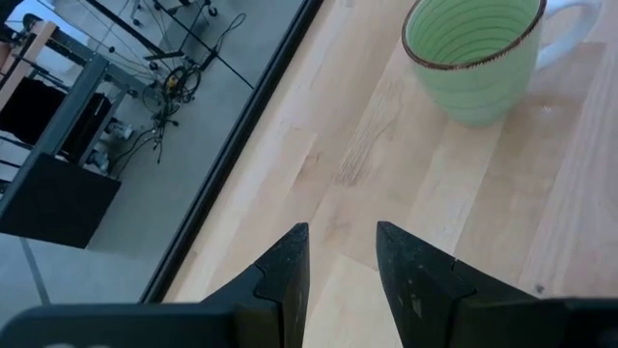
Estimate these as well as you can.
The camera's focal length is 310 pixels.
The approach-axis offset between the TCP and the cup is eighteen centimetres.
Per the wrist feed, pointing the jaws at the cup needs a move up.
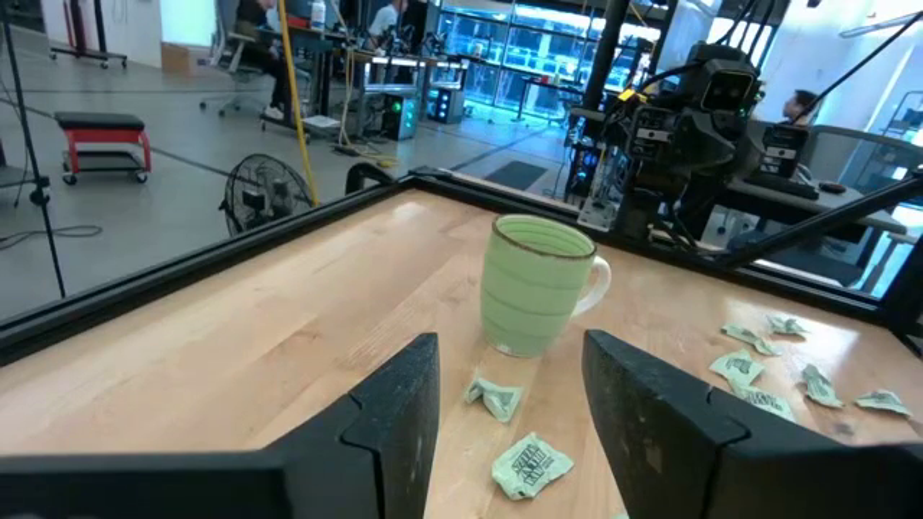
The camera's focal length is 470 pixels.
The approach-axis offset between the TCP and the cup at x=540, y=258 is twenty-three centimetres.
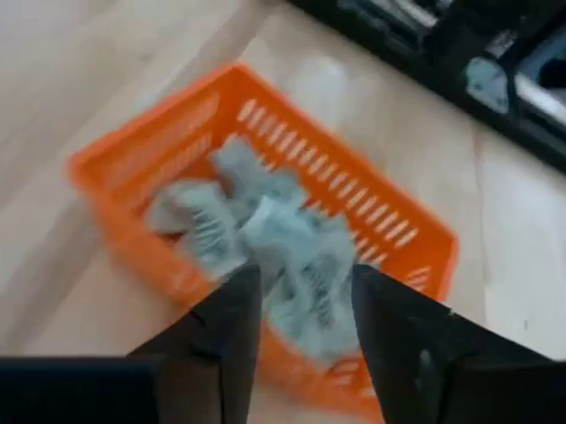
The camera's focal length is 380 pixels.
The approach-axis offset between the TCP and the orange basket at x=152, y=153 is seven centimetres.
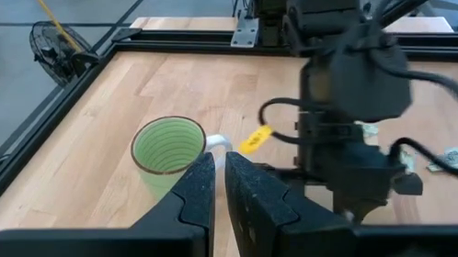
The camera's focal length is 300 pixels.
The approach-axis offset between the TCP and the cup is twenty-four centimetres.
